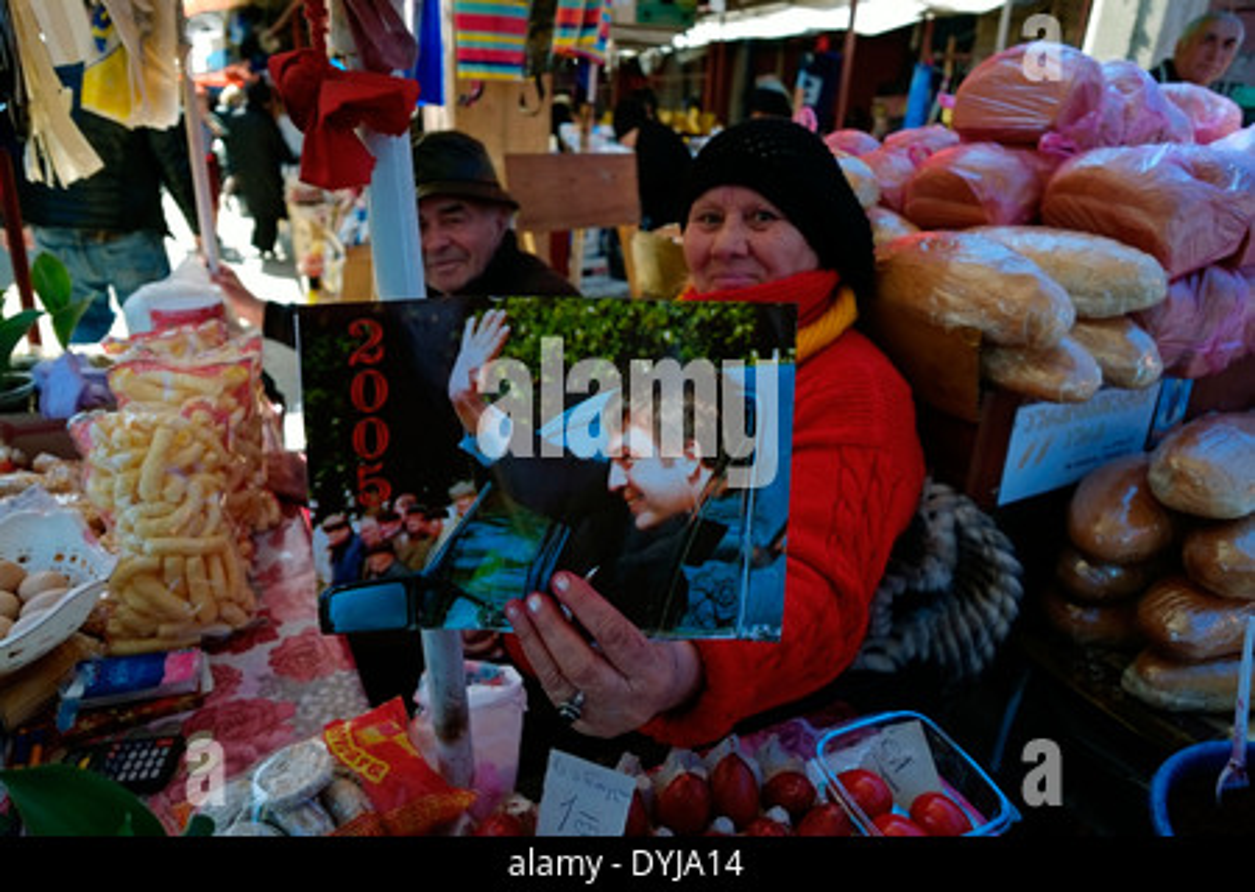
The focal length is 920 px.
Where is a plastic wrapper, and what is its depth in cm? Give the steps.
Location: (165, 528)
Endpoints: (138, 408), (188, 645)
Size in pixels = sqrt((188 - 138)**2 + (645 - 408)**2) = 242 px
True size ~ 24.5 cm
Depth = focal length * true size / size in pixels = 920 * 24.5 / 242 = 93.1 cm
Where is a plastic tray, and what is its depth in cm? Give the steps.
Location: (944, 759)
Endpoints: (824, 737), (1019, 815)
Size in pixels = sqrt((1019 - 824)**2 + (815 - 737)**2) = 210 px
True size ~ 19.2 cm
Depth = focal length * true size / size in pixels = 920 * 19.2 / 210 = 84.1 cm
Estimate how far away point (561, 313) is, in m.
0.596
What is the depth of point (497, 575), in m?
0.634
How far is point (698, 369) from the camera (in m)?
0.598
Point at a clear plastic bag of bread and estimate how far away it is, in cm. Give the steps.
Location: (971, 288)
Endpoints: (877, 257), (1075, 321)
Size in pixels = sqrt((1075 - 877)**2 + (321 - 257)**2) = 208 px
True size ~ 26.2 cm
Depth = focal length * true size / size in pixels = 920 * 26.2 / 208 = 115.9 cm
